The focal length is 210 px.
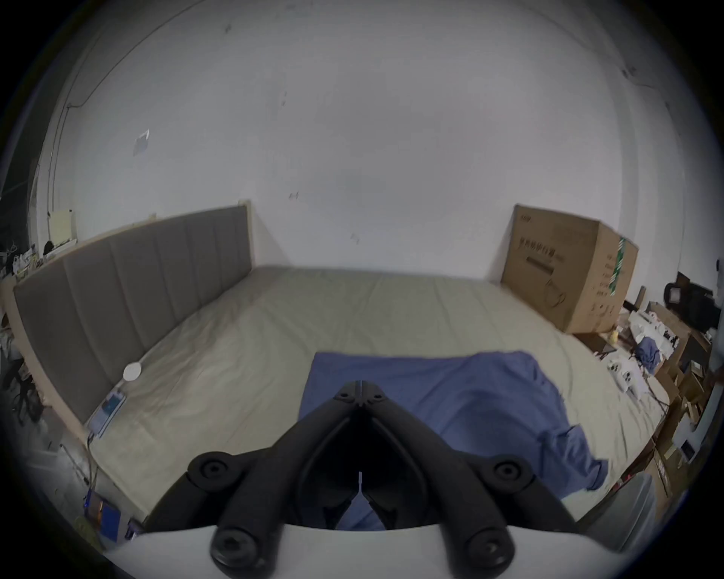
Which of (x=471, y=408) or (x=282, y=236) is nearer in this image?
(x=471, y=408)

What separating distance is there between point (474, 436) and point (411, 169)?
1.093 m

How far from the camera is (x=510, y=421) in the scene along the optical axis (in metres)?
0.313

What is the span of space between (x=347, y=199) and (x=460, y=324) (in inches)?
31.10

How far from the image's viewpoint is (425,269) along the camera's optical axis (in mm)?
1163

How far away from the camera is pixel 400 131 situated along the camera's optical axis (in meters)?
0.869

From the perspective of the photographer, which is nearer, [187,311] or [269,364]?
[269,364]

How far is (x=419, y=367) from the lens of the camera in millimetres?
482

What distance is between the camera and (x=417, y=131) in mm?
863

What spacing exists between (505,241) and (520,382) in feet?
3.200

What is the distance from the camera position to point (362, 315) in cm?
70.3

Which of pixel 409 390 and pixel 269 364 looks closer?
pixel 409 390

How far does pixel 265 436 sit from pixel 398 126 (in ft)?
4.138

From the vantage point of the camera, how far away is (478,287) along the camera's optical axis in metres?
1.036

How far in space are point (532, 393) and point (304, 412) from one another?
1.676ft

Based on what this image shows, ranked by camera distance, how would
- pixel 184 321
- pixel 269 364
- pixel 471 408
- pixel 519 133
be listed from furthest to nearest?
1. pixel 519 133
2. pixel 184 321
3. pixel 269 364
4. pixel 471 408

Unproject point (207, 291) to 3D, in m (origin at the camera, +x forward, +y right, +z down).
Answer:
(0.708, -0.615, 0.004)

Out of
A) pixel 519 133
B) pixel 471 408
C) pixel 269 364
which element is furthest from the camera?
pixel 519 133

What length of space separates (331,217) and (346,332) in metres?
0.684

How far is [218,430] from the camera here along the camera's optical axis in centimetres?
27.8

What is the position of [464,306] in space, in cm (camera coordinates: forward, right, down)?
(81.0, 41.7, 6.4)

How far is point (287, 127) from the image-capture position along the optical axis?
33.76 inches

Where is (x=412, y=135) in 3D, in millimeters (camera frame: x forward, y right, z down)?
(874, 250, -779)
